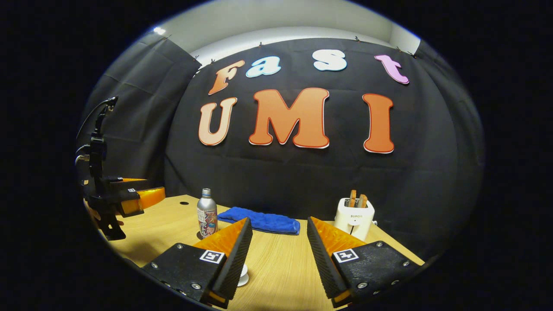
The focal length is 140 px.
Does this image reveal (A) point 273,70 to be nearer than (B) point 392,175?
No

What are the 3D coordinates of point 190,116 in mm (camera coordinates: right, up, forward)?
(-647, 356, 829)

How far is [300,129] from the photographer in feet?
1.905

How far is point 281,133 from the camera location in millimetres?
610

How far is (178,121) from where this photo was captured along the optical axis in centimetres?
85.9

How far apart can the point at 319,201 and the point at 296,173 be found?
0.182 metres

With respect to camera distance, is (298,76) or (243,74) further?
(243,74)

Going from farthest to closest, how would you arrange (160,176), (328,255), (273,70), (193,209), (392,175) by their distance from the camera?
(160,176), (273,70), (193,209), (392,175), (328,255)

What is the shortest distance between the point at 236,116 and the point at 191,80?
909 mm

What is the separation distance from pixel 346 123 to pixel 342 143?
99 millimetres

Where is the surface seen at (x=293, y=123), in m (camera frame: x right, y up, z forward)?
(0.067, 0.179, 0.592)

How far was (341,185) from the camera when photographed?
0.543 metres

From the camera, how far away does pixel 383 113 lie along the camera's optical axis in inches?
17.67

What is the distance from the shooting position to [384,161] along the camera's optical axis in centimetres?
46.5

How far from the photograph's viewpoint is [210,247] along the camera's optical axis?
0.079 meters

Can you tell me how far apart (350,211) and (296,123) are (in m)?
0.453

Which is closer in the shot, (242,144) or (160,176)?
(242,144)

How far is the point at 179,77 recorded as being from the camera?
2.668 feet

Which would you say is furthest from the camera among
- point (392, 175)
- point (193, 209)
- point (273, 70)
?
point (273, 70)

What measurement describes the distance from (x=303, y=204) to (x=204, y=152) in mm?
633

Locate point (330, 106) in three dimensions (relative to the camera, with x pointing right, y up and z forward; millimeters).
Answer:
(230, 261, 538)

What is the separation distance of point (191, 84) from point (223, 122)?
2.605ft

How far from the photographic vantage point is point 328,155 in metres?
0.553
